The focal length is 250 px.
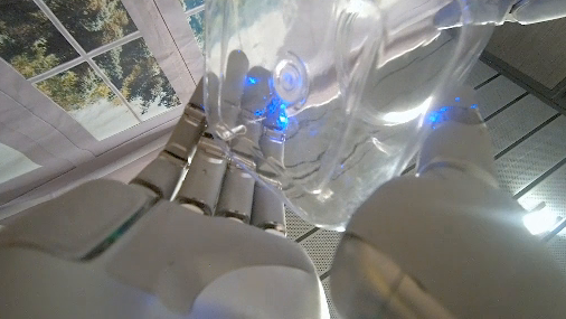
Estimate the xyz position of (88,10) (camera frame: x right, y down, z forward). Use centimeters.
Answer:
(-35.1, -24.8, 43.1)

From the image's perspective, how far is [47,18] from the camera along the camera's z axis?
0.410 m

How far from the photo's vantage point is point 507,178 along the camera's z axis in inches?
53.95

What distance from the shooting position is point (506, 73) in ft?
5.653

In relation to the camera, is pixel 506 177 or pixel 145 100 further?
pixel 506 177

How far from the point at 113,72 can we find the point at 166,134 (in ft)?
0.726

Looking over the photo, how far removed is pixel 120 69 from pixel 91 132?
0.610 feet

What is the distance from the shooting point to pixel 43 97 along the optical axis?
0.493 metres

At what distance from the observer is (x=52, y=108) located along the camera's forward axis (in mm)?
515

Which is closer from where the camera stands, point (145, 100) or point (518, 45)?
point (145, 100)

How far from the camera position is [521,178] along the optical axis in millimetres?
1365

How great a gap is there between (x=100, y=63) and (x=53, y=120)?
0.174 metres

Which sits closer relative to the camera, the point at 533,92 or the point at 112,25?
the point at 112,25

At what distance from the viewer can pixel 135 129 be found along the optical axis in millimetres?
654

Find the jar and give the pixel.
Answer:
[332, 81]

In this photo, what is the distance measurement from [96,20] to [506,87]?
2149 mm

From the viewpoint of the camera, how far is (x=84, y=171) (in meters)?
0.671

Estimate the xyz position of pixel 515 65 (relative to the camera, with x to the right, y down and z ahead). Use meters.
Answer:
(1.527, -0.575, 1.741)
